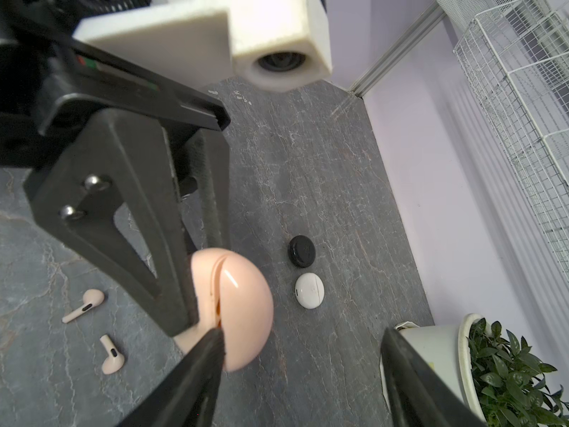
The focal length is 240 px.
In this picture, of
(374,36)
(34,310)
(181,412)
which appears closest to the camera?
(181,412)

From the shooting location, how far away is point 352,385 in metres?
0.370

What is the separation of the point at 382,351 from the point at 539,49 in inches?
25.63

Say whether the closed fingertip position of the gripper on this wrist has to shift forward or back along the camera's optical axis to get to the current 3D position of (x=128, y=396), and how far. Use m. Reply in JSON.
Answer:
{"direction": "forward", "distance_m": 0.144}

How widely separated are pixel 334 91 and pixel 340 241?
0.419 metres

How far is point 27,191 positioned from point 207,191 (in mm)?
66

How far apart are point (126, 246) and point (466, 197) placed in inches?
25.23

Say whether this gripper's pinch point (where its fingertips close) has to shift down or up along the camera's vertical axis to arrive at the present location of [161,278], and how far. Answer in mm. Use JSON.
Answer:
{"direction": "up", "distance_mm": 26}

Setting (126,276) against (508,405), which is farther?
(508,405)

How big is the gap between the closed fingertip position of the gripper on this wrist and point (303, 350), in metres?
0.285

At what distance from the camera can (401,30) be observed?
2.022ft

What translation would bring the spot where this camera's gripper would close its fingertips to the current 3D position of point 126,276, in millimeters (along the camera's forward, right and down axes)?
(6, -71, -25)

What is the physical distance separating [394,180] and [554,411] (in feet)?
1.636

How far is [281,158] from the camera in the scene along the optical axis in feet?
1.498

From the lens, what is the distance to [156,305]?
9.8 centimetres

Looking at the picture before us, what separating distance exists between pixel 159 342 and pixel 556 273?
2.102 feet

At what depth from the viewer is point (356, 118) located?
675mm

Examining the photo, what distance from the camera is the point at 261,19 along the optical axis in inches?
2.72

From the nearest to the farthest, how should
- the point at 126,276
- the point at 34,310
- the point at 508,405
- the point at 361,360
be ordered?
1. the point at 126,276
2. the point at 34,310
3. the point at 508,405
4. the point at 361,360

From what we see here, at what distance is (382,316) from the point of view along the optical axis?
1.501ft

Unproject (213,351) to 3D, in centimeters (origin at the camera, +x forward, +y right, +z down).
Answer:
(8.8, -2.5, 4.5)

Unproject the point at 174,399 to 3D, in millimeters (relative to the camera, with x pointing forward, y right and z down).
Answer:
(65, -28, 45)

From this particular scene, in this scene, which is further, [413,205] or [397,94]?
[397,94]

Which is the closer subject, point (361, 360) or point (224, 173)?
point (224, 173)

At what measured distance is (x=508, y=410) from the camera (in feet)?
0.899

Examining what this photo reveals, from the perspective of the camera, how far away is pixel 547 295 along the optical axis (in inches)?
16.20

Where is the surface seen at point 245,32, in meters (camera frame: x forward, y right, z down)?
(0.071, -0.012, -0.051)
